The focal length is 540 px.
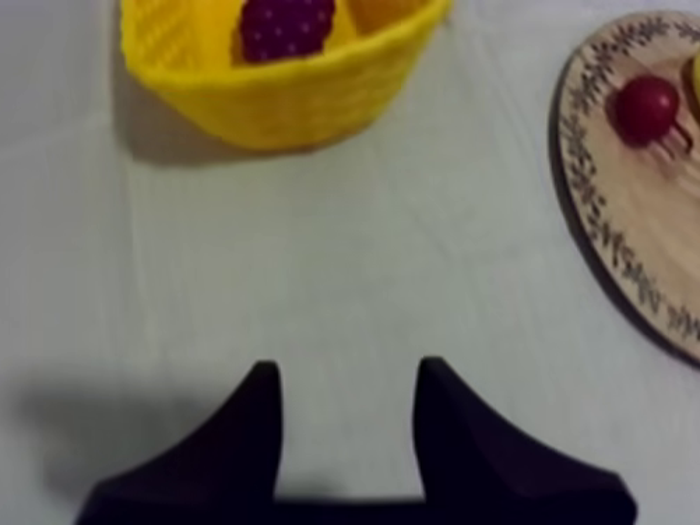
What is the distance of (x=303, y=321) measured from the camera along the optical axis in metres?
0.336

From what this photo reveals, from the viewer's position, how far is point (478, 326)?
0.334m

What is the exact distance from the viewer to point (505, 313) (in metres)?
0.335

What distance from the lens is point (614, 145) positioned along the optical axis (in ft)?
1.189

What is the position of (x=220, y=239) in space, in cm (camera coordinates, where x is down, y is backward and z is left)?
(-1.5, -35.2, 8.6)

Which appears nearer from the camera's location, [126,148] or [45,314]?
[45,314]

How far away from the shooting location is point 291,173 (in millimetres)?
365

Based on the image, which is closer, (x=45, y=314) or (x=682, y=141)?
(x=45, y=314)

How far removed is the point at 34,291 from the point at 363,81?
27.1 cm

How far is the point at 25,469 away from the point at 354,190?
304 millimetres

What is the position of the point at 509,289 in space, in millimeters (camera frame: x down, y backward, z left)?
(18, -340, -103)

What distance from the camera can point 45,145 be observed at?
37.7 cm

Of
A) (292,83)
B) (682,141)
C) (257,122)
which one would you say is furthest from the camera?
(682,141)

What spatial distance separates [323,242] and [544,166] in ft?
0.545

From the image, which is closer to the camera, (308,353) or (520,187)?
(308,353)

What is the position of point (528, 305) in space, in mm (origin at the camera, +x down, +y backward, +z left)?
(27, -337, -116)

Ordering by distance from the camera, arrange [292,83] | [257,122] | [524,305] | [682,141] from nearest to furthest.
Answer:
[292,83] < [257,122] < [524,305] < [682,141]

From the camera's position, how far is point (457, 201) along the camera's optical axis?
1.174 feet

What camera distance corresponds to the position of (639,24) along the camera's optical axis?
15.41 inches

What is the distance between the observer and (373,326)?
0.334m

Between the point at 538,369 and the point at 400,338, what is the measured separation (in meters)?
0.092

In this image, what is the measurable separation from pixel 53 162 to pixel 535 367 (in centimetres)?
38.2

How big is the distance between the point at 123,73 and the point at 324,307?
25.5 centimetres
